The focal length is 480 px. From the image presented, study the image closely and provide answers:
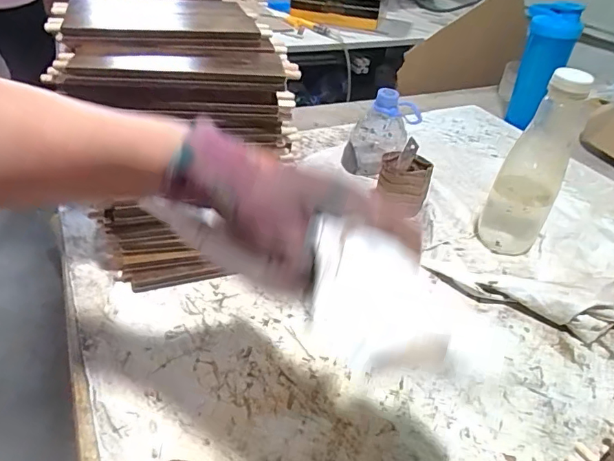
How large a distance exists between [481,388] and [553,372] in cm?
8.2

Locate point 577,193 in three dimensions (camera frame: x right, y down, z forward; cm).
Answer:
(42.1, -5.8, 75.4)

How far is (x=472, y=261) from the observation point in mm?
600

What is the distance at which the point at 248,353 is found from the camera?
463 mm

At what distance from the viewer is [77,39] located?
1.500ft

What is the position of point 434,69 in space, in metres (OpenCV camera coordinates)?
(0.338, -0.427, 1.280)

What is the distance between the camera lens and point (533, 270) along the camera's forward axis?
0.587 metres

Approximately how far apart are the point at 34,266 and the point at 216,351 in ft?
5.640

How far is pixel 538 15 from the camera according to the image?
85.3cm

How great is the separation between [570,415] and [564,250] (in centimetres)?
24.8

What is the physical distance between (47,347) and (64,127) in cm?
148.4

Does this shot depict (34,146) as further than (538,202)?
No

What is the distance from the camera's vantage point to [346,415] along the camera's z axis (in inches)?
16.42

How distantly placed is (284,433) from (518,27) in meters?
1.086

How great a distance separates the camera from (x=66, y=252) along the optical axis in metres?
0.567

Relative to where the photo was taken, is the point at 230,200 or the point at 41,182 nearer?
the point at 230,200

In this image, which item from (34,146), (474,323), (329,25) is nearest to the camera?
(34,146)

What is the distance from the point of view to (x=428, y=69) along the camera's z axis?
126.5 centimetres

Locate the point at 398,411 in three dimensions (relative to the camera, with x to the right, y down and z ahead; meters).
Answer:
(0.080, 0.159, 0.424)

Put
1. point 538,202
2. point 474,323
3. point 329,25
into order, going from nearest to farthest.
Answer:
point 474,323 → point 538,202 → point 329,25

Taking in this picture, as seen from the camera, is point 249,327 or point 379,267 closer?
point 379,267

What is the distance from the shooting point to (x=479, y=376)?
461 mm

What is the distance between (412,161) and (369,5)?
1135 millimetres
